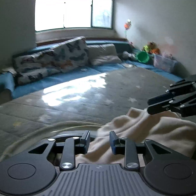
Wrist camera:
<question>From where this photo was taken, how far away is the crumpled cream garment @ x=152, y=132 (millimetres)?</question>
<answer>171 millimetres</answer>
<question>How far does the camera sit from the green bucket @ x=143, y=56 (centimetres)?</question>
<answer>200.3 centimetres</answer>
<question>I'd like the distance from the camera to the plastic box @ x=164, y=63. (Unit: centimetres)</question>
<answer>165.6 centimetres</answer>
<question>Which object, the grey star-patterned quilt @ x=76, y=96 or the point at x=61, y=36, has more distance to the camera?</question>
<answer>the point at x=61, y=36</answer>
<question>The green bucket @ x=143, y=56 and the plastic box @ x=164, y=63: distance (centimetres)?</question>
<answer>48.9 centimetres</answer>
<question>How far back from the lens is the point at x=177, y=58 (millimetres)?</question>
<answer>1602 millimetres</answer>
